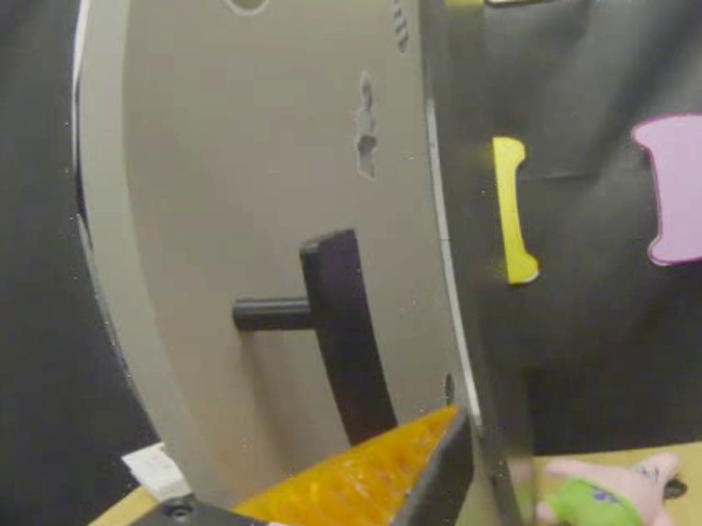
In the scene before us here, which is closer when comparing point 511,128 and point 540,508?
point 540,508

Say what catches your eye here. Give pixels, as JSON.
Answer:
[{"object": "grey shoe cabinet door", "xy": [258, 150]}, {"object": "black bar handle", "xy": [336, 332]}]

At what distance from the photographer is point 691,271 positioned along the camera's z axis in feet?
2.833

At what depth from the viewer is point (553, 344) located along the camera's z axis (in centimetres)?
102.7

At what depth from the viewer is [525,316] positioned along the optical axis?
1.042m

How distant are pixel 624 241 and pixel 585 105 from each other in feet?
1.032

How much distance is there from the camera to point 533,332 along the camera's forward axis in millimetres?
1041

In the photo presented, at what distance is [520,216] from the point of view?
3.301 ft

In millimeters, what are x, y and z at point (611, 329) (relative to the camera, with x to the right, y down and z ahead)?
(505, 161, 964)

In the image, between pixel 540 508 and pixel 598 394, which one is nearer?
pixel 540 508

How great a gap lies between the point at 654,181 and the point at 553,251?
0.253 metres

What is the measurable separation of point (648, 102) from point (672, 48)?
134 mm

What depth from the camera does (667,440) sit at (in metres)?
0.957

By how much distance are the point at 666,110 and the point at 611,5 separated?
0.888 ft

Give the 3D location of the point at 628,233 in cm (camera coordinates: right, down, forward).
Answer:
(51.8, -6.1, 90.8)

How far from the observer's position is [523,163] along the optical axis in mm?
981

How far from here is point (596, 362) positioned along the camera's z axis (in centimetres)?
99.3
